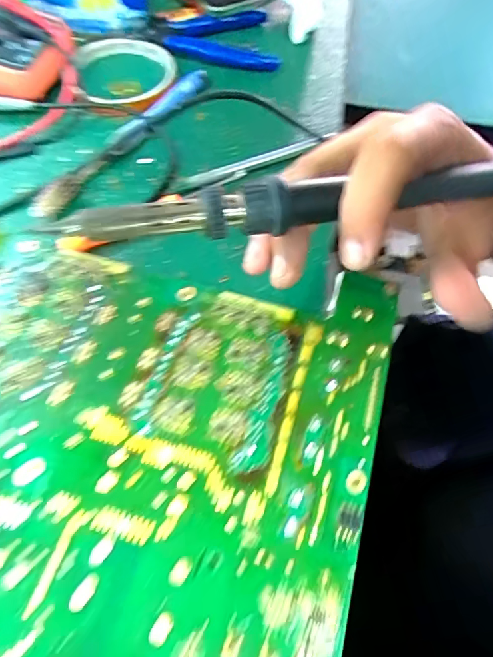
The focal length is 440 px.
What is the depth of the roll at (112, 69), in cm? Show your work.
Edges: (77, 71), (178, 71)
Actual size ≈ 7.9 cm
Size in pixels = 178 - 77 = 101 px
Distance = focal length × actual size / size in pixels = 440 × 7.9 / 101 = 34.4 cm
